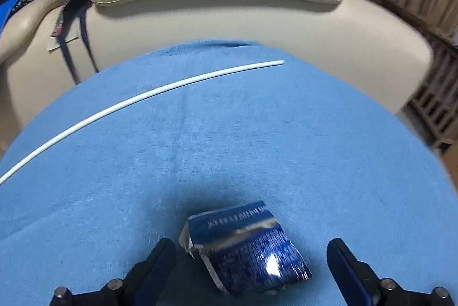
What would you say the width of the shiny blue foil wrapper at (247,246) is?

My estimate is 6.8 cm.

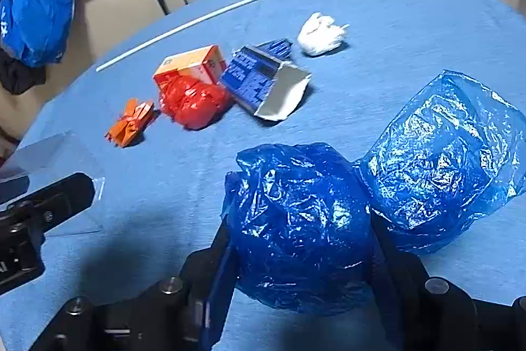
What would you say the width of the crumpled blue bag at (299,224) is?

My estimate is 4.6 cm.

